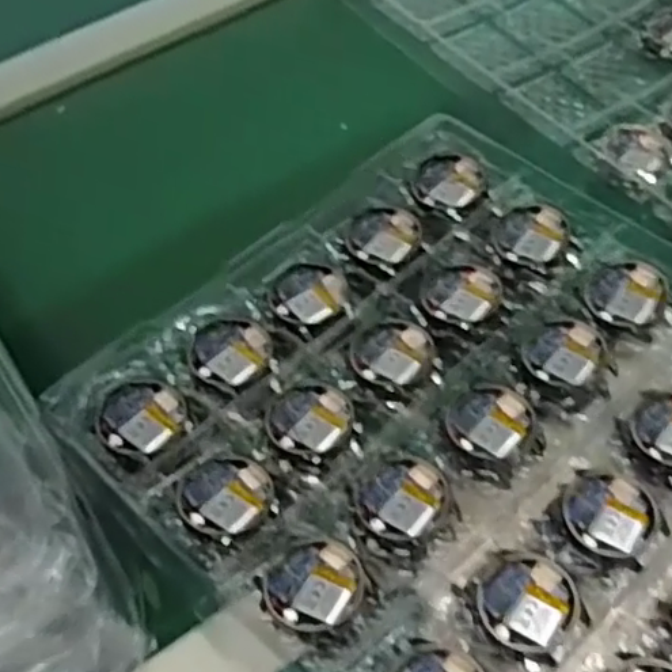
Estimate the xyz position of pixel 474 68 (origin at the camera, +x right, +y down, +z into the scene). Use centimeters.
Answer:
(9.7, -17.7, 58.0)

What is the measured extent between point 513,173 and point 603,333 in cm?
12.7

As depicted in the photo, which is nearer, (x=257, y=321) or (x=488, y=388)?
(x=488, y=388)

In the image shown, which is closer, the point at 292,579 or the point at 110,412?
the point at 292,579

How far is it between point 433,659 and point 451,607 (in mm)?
29

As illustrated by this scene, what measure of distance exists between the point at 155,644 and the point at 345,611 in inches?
3.64

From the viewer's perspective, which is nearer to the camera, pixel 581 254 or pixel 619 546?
pixel 619 546

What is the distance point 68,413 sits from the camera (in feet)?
1.42

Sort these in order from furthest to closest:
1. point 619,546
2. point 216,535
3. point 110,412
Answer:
1. point 110,412
2. point 216,535
3. point 619,546

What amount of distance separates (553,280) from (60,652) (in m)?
0.30

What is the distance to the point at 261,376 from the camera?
44.2 cm

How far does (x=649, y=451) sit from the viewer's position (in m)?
0.37

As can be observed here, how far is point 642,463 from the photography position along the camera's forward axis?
0.37 meters

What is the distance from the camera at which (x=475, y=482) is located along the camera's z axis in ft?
1.23

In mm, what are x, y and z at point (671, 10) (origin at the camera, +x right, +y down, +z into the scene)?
(243, -230, 598)

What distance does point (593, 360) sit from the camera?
0.41m

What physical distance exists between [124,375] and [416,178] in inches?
8.12

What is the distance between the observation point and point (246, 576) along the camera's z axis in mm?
366

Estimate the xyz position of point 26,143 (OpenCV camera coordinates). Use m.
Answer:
(-0.196, -0.118, 0.597)

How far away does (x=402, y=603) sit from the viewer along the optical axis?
34.8cm

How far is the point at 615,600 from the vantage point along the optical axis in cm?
32.9

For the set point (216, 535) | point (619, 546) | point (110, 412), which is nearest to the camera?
point (619, 546)

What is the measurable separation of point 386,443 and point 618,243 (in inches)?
7.08
